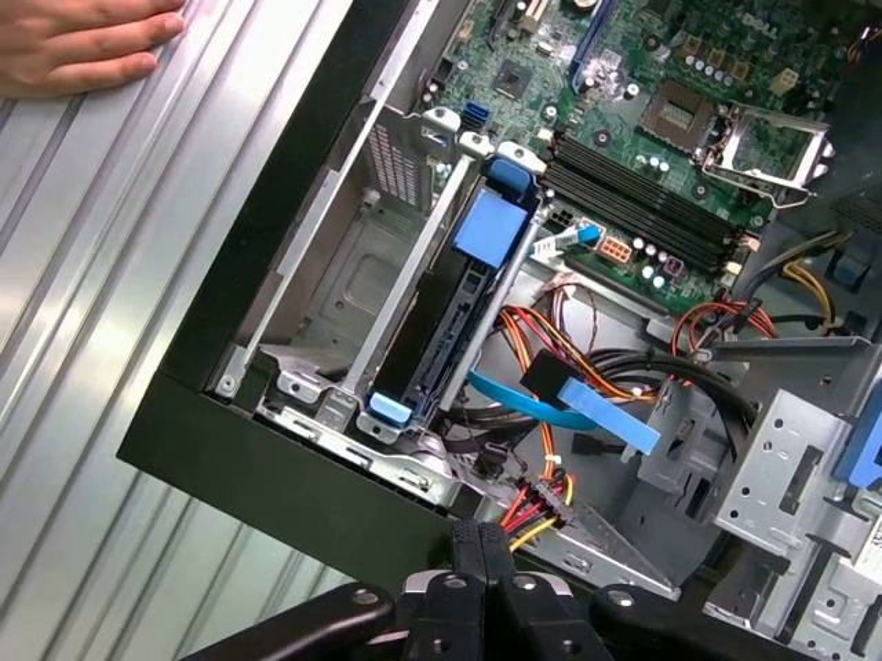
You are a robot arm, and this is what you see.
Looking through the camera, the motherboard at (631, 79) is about 0.365 m away.
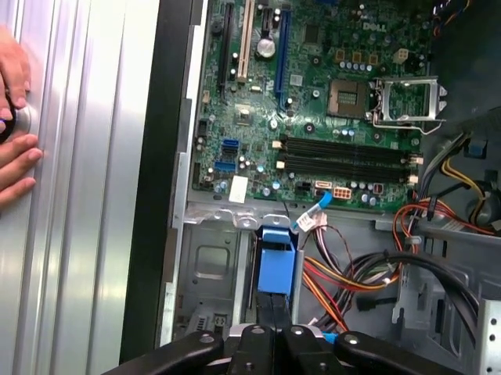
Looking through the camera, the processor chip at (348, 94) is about 0.337 m away.
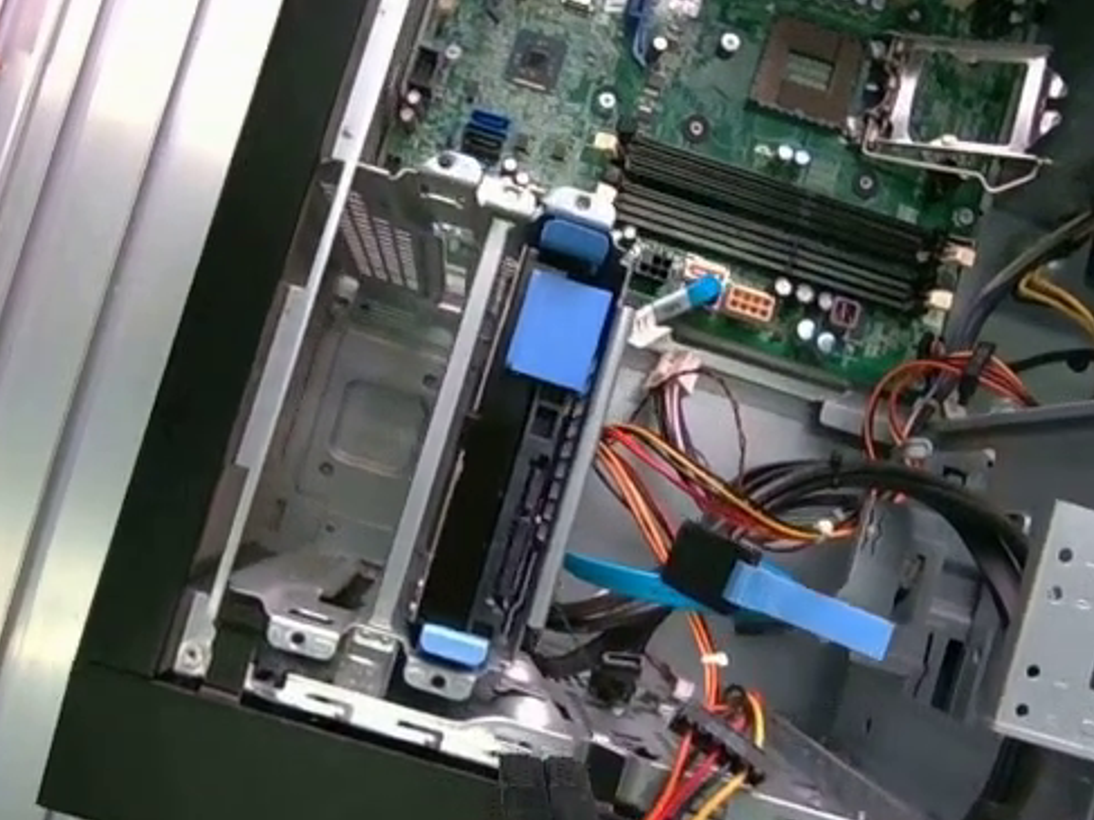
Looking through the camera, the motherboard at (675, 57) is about 0.368 m away.
